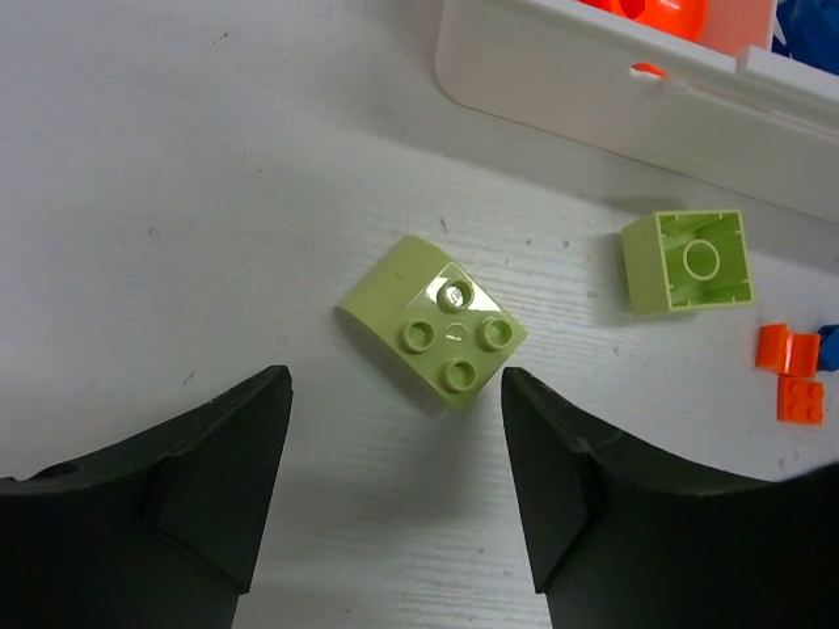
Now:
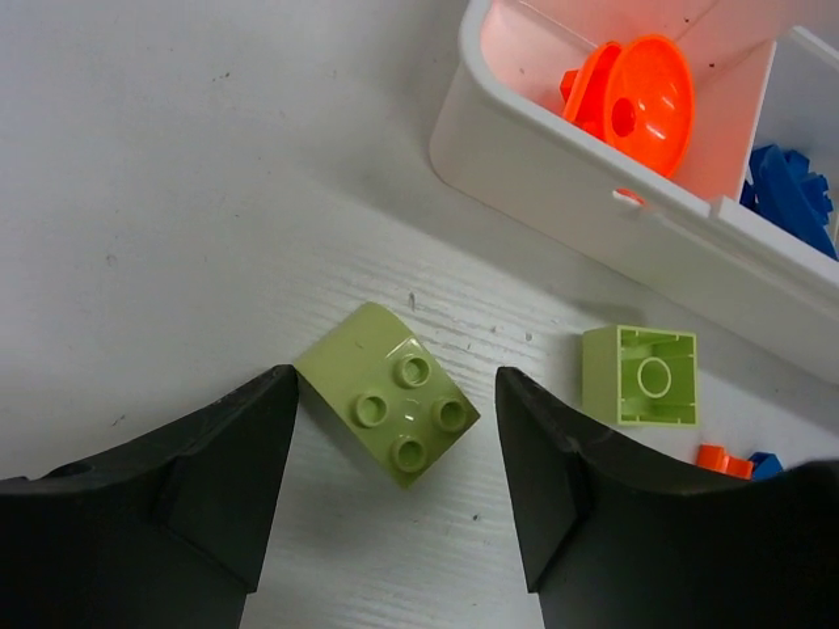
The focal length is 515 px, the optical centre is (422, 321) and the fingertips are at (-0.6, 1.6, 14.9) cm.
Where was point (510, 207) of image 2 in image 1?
[526, 114]
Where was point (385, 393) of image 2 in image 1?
[431, 319]
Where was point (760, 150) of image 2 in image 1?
[788, 2]
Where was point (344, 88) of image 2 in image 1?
[341, 25]
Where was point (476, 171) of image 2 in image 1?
[485, 80]
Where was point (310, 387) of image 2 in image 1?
[357, 321]
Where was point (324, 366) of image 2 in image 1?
[369, 300]
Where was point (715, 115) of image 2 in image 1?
out of view
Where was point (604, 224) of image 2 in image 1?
[626, 110]
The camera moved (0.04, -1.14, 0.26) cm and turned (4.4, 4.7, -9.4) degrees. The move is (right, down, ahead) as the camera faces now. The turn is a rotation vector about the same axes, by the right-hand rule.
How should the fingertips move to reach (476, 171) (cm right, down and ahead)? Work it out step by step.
Same point in image 1: (485, 80)
Lens distortion: small
Without the rotation = (485, 80) rotated by (-4.4, -4.7, 9.4) degrees = (475, 138)
Shift in y = 138 - 171 = -33 px
Pixels from centre = 138 - 321 = -183 px
Depth = (focal length * move down - pixels from centre * move ahead) / shift = (515 * (-1.14) - (-183) * 0.26) / (-33) = (-587.1 - (-47.58)) / (-33) = -539.52 / (-33) = 16.3 cm
Right of the camera = (x - centre x) * depth / focal length = (476 - 422) * 16.3 / 515 = 1.7 cm
Down from the camera = (y - centre y) * depth / focal length = (171 - 321) * 16.3 / 515 = -4.7 cm
From the fingertips = (right, down, depth) - fingertips = (1.7, -4.7, 16.3) - (-0.6, 1.6, 14.9) = (2.3, -6.3, 1.4) cm
Is that point where the fingertips would close? no
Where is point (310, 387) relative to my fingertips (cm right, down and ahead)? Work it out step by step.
Same point in image 1: (357, 321)
Lens distortion: small
Without the rotation = (357, 321) rotated by (-4.4, -4.7, 9.4) degrees = (311, 346)
Shift in y = 346 - 387 = -41 px
Pixels from centre = 346 - 321 = 25 px
Depth = (focal length * move down - pixels from centre * move ahead) / shift = (515 * (-1.14) - 25 * 0.26) / (-41) = (-587.1 - 6.5) / (-41) = -593.6 / (-41) = 14.5 cm
Right of the camera = (x - centre x) * depth / focal length = (310 - 422) * 14.5 / 515 = -3.2 cm
Down from the camera = (y - centre y) * depth / focal length = (387 - 321) * 14.5 / 515 = 1.9 cm
From the fingertips = (right, down, depth) - fingertips = (-3.2, 1.9, 14.5) - (-0.6, 1.6, 14.9) = (-2.6, 0.3, -0.4) cm
Is that point where the fingertips would close? maybe
